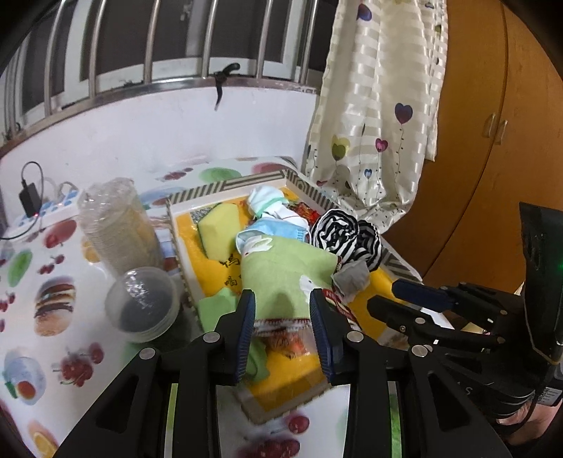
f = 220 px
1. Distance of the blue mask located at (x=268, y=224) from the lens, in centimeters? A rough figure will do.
27 centimeters
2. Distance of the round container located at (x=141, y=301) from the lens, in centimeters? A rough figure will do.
15 centimeters
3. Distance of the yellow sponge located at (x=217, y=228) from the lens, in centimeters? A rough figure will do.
23 centimeters
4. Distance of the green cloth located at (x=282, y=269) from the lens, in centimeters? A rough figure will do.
19 centimeters
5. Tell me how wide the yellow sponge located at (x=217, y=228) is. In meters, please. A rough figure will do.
0.05 meters
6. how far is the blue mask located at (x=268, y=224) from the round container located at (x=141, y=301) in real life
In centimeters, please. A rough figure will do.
17 centimeters
